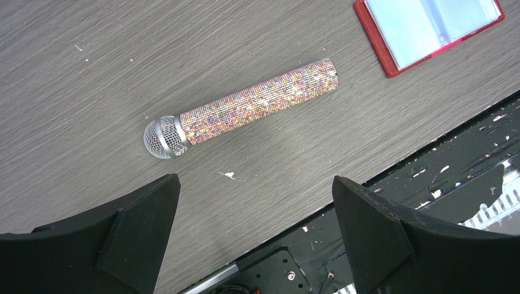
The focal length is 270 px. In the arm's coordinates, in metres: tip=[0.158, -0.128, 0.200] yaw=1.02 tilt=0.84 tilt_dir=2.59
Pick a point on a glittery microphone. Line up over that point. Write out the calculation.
Glittery microphone: at (174, 133)
Going straight down, the gripper lands at: (255, 157)
Error right in the picture ≈ -0.088 m
Error up in the picture ≈ 0.029 m
Picture right, in the arm's axes = (cos(yaw), sin(yaw)) = (cos(1.02), sin(1.02)) = (0.523, 0.852)
Picture up, in the arm's axes = (-sin(yaw), cos(yaw)) = (-0.852, 0.523)
Move = error right × picture right + error up × picture up = -0.088 × (0.523, 0.852) + 0.029 × (-0.852, 0.523) = (-0.071, -0.060) m
Goal = tip + move = (0.158, -0.128) + (-0.071, -0.060) = (0.087, -0.188) m
Distance to move = √((-0.071)² + (-0.060)²) = 0.093 m
Lined up to begin with (within 0.02 m)? 0.093 ≥ 0.02, so no
